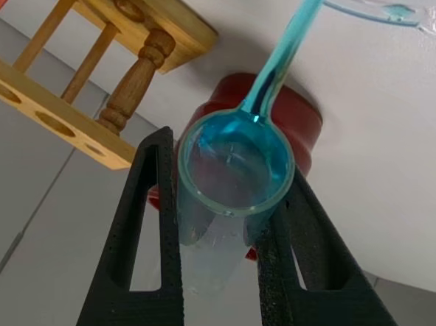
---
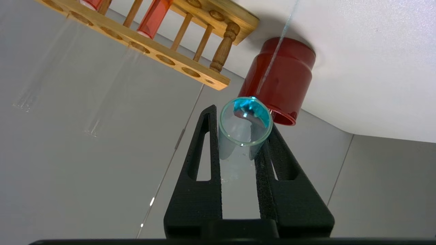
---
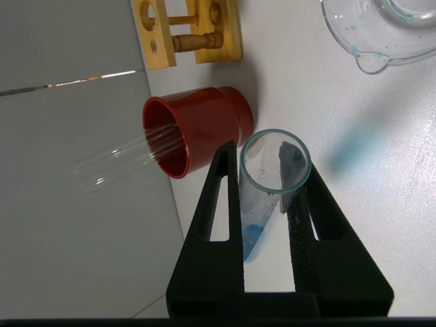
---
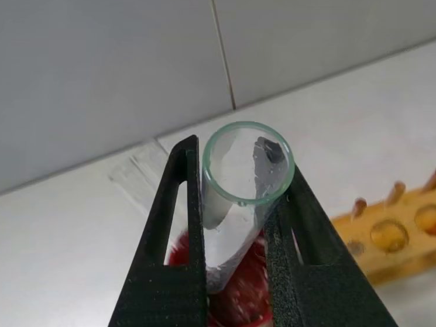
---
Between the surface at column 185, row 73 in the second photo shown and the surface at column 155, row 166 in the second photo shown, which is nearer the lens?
The surface at column 185, row 73 in the second photo shown
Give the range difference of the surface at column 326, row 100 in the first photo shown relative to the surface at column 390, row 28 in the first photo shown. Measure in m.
0.075 meters
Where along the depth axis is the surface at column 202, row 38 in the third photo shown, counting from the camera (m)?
0.270 meters
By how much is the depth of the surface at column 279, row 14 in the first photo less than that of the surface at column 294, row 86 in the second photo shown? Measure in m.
0.035 meters
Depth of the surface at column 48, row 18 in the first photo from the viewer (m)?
0.256 meters
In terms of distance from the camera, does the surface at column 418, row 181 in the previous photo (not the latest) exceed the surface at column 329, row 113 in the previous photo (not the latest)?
No
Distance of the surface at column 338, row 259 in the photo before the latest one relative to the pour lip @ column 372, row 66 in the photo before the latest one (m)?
0.133 meters
